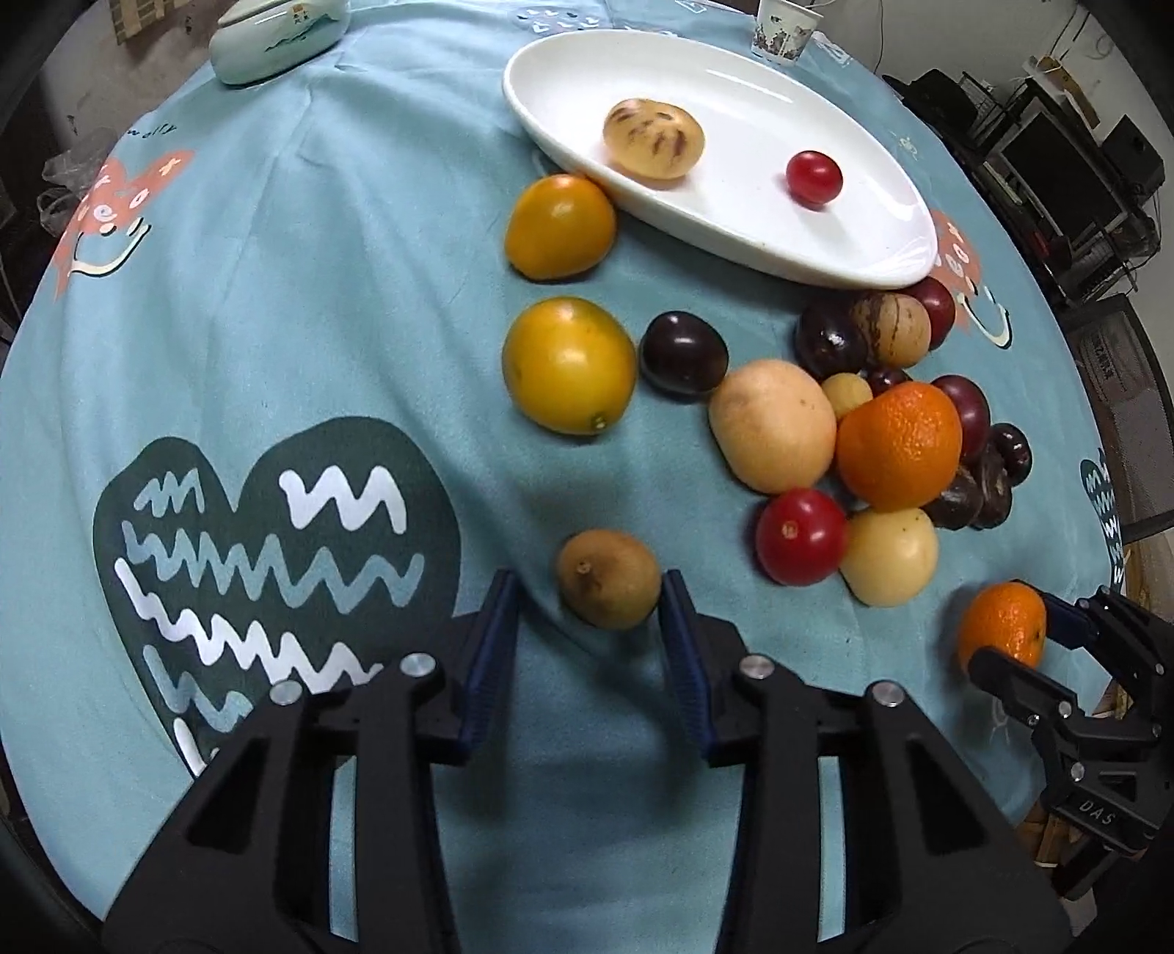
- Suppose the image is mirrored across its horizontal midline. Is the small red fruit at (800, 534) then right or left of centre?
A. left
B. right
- B. right
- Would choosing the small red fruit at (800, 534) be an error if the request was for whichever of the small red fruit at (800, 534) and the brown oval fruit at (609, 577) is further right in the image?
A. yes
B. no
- B. no
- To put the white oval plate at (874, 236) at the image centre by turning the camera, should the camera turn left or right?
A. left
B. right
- B. right
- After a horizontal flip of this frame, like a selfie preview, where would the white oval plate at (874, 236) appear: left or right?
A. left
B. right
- A. left
